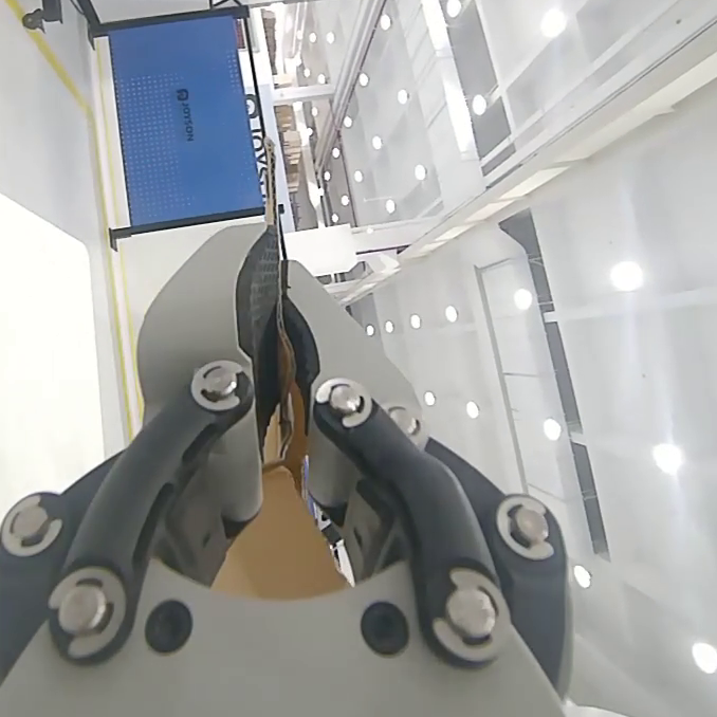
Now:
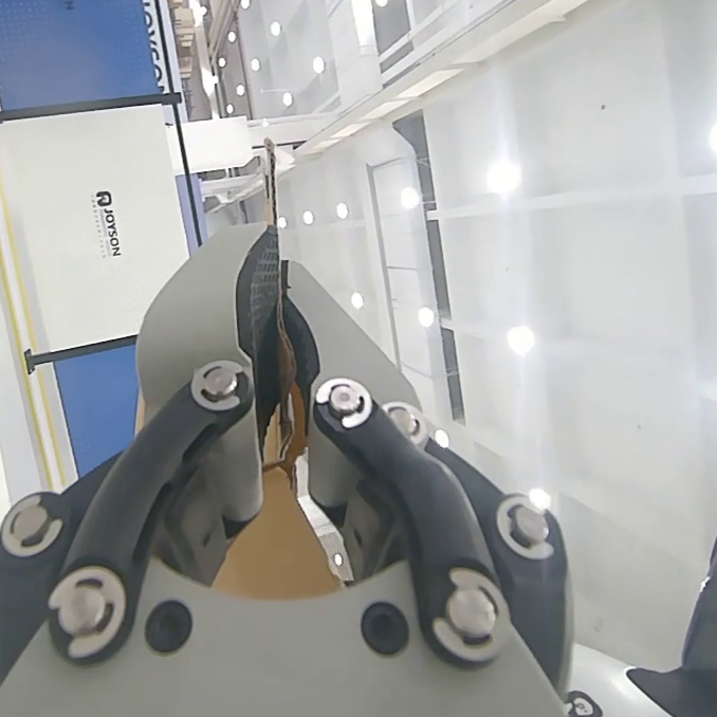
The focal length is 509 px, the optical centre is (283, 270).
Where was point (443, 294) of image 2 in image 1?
[571, 404]
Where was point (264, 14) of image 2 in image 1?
[366, 130]
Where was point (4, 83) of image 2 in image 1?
[134, 203]
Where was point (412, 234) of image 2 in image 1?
[529, 337]
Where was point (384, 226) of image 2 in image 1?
[497, 329]
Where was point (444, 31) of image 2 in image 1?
[546, 131]
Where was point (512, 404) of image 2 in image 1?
[663, 533]
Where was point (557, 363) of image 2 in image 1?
[714, 483]
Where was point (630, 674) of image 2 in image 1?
out of view
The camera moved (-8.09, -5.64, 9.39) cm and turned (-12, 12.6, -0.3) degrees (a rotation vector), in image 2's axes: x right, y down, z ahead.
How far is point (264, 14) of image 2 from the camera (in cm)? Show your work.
In image 1: (366, 130)
Lens distortion: small
With the camera's turn undone = (366, 130) rotated by (12, -12.6, 0.3) degrees = (256, 9)
Shift in x = 256 - 264 = -8 px, too small to triangulate
Estimated depth ≈ 646.5 cm
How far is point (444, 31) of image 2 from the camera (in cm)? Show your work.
In image 1: (546, 131)
Lens distortion: small
With the camera's turn undone = (546, 131) rotated by (12, -12.6, 0.3) degrees = (432, 27)
Shift in x = 432 - 444 = -12 px
Pixels from centre = 432 - 283 = 149 px
Depth = (focal length × move right - pixels from centre × move ahead) / shift = (509 × (-8.09) - 149 × 9.39) / (-12) = (-4117.81 - 1399.11) / (-12) = -5516.92 / (-12) = 459.7 cm
